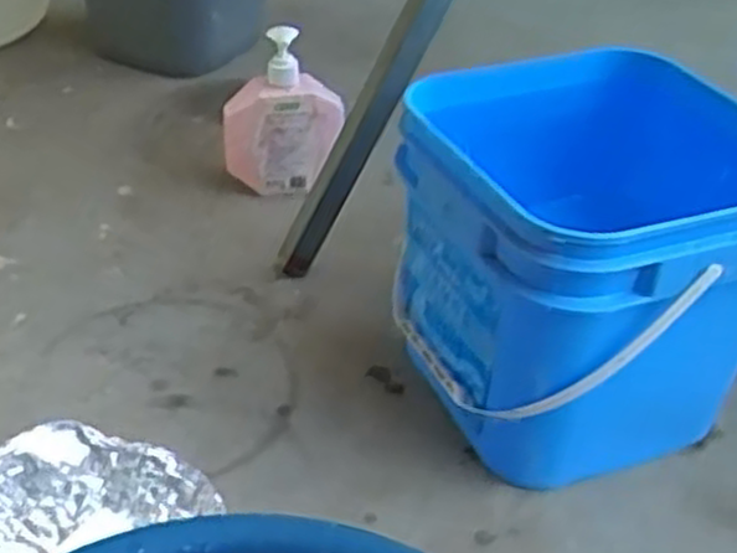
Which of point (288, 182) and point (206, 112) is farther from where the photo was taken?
point (206, 112)

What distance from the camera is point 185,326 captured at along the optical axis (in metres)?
0.837

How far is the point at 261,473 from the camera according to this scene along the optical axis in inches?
28.51

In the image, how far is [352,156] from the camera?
0.840 m

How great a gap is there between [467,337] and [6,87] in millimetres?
833

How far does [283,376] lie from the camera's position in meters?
0.795

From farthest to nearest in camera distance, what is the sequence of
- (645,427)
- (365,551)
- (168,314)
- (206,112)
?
(206,112) > (168,314) > (645,427) > (365,551)

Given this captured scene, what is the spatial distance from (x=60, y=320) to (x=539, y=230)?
45.3 cm

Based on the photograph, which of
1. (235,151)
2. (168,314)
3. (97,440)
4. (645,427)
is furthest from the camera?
(235,151)

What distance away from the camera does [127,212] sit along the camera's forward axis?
38.90 inches

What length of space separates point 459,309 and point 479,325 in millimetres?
24

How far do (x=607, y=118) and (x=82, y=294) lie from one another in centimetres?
48.8

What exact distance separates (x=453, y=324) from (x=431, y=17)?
0.800ft

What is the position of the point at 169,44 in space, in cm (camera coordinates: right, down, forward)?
(-26.7, -31.2, 123.7)

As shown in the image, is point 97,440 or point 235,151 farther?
point 235,151

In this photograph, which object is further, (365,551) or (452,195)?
(452,195)

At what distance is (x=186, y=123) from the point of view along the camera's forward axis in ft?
3.881

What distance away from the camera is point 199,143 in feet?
3.728

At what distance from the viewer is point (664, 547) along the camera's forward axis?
2.265 ft

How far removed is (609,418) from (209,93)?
71.8 cm

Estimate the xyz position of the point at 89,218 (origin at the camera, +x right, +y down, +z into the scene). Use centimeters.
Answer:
(-28.9, -6.0, 96.0)

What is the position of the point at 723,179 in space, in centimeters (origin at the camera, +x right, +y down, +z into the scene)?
(27.9, -7.7, 75.9)

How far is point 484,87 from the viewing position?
2.540ft
